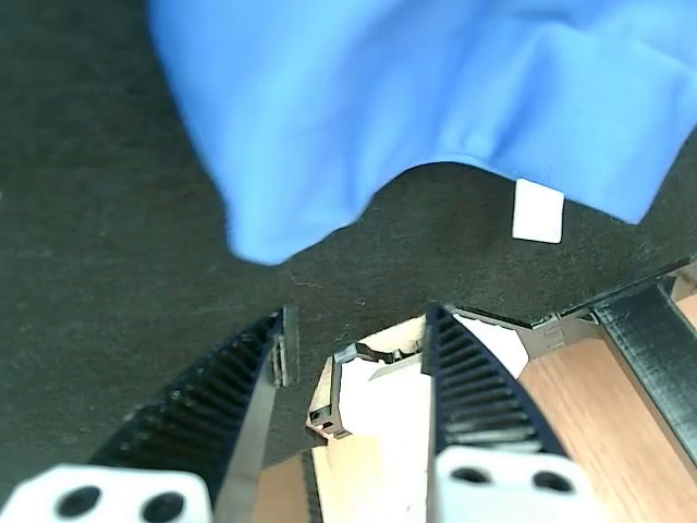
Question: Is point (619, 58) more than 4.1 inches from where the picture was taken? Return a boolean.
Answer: True

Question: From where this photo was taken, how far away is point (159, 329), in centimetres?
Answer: 21.7

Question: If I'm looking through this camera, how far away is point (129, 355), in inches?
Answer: 8.8

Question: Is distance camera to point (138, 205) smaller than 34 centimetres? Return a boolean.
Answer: True

